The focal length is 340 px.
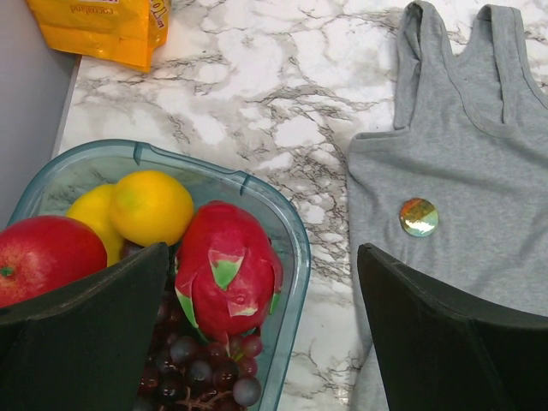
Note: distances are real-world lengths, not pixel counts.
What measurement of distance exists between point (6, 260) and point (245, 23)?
361 mm

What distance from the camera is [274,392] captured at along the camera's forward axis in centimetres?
26.1

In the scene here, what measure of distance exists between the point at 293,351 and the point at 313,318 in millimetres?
40

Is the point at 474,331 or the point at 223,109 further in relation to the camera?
the point at 223,109

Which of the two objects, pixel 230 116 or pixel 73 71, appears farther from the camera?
pixel 73 71

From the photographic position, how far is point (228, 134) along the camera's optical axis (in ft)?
1.274

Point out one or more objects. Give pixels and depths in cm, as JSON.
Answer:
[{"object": "apple", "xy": [44, 258], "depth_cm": 22.7}, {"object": "clothing", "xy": [480, 154], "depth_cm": 40.1}, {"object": "lemon", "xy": [150, 205], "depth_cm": 27.0}, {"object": "dragon fruit", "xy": [228, 270], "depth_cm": 26.2}]

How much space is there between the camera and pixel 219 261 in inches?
10.36

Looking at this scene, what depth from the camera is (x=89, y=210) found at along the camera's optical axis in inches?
11.56

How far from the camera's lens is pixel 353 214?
0.378 meters

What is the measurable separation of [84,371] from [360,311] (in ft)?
1.027

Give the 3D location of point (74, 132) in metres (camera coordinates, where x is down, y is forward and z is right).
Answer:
(-0.088, 0.379, -0.230)

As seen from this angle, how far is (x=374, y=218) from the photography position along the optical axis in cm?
37.8

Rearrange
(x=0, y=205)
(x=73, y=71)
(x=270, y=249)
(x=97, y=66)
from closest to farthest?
(x=270, y=249) → (x=0, y=205) → (x=97, y=66) → (x=73, y=71)

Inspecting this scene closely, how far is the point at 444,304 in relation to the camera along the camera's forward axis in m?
0.081

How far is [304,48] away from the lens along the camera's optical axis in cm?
41.6

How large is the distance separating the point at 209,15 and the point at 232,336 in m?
0.378

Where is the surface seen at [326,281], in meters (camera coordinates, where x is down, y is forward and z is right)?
(0.077, 0.362, 0.054)
